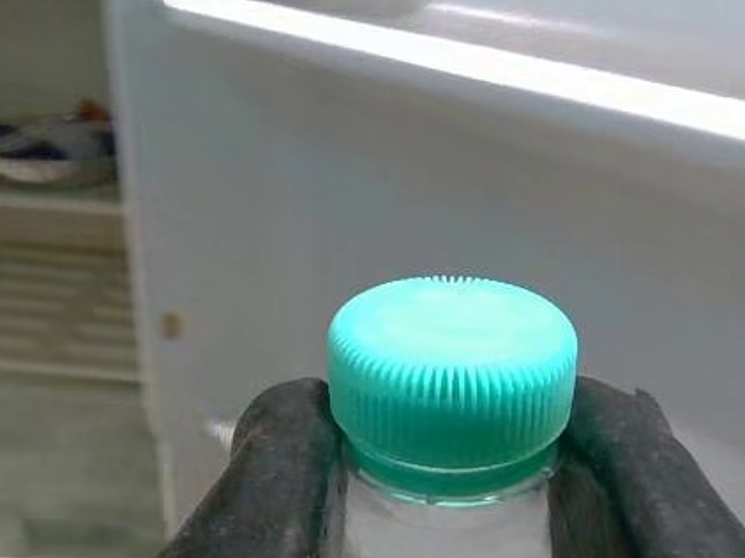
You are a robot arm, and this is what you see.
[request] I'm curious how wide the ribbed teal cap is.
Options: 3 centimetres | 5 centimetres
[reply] 3 centimetres
